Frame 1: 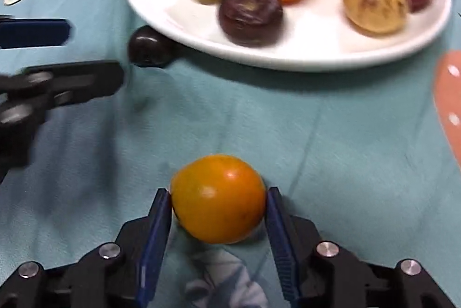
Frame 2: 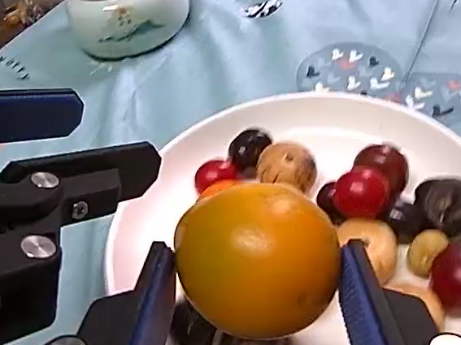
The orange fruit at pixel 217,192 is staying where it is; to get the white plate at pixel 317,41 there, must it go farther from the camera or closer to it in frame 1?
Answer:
closer
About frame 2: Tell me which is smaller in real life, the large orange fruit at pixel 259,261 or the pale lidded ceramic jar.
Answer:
the large orange fruit
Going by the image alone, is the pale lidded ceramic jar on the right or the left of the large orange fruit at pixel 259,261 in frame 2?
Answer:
left
